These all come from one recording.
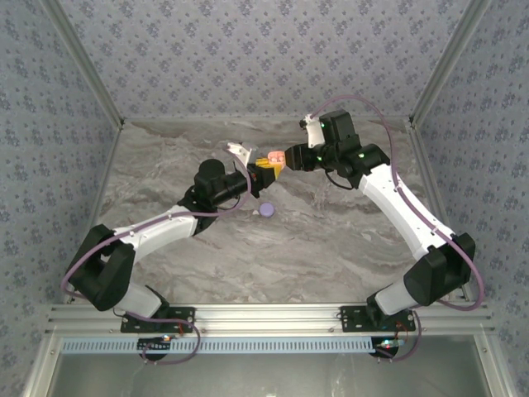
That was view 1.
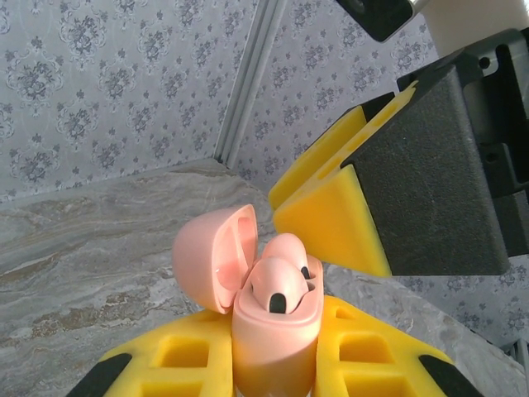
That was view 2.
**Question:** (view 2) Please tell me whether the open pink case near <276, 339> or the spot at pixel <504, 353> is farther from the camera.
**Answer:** spot at pixel <504, 353>

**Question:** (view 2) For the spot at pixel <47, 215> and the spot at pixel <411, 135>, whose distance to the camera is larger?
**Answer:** spot at pixel <47, 215>

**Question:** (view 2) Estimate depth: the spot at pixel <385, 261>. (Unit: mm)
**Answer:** 94

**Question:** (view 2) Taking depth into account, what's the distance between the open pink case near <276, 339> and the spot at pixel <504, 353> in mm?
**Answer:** 657

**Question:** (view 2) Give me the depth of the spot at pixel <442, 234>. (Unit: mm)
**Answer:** 91

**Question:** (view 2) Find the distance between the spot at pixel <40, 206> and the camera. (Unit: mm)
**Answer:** 460

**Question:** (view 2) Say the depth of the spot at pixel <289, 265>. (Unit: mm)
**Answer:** 74

